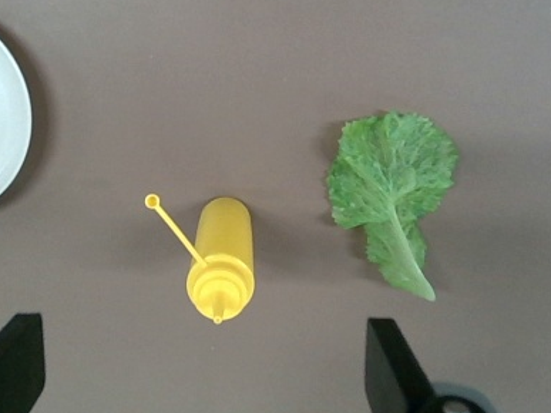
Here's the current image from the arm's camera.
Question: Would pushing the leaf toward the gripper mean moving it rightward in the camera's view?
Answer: No

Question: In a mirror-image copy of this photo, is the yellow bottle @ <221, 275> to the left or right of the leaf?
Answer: Right

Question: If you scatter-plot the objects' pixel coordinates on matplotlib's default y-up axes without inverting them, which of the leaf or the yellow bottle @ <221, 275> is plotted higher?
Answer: The yellow bottle

